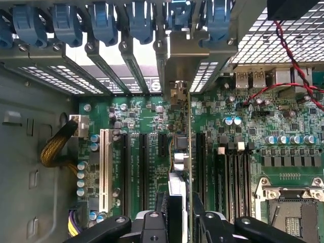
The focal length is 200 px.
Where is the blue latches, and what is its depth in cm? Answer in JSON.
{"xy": [100, 20], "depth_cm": 10.1}
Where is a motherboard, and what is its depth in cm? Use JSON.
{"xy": [242, 116], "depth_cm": 22.0}
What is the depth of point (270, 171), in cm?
21.4
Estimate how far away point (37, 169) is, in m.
0.167
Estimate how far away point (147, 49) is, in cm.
11.7
